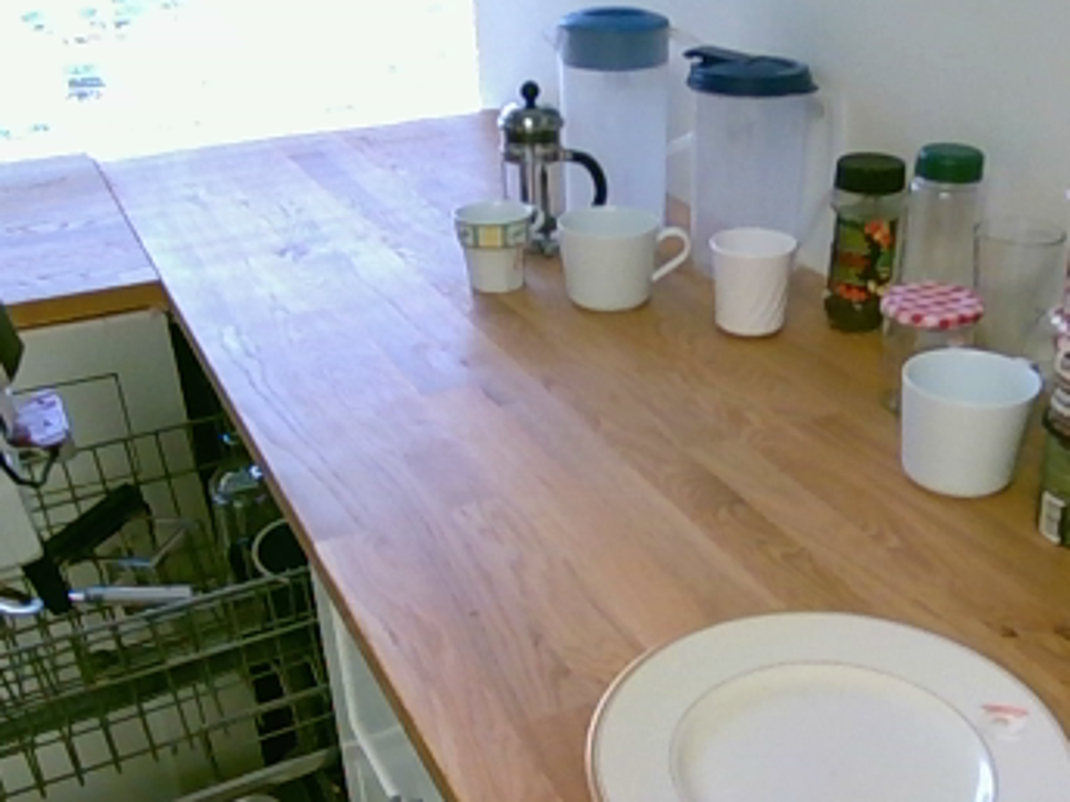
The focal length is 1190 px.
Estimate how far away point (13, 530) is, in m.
0.886
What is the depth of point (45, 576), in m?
1.001
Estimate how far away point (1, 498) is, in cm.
87.4
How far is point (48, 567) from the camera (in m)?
0.997
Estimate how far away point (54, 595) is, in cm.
101.7
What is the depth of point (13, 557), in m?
0.894
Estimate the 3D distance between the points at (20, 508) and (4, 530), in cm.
2.0
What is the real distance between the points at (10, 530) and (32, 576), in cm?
12.3
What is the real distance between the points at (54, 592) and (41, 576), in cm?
2.1
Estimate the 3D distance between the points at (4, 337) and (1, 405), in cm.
11.0
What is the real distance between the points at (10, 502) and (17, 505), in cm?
0.5
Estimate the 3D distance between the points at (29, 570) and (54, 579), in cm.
2.3
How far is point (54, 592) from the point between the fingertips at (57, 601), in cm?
1.9
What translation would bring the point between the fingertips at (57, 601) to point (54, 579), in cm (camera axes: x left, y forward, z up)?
-0.9, -2.3, 1.9
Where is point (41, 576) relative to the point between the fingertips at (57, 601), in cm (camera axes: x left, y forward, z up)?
-0.2, -3.1, 2.2
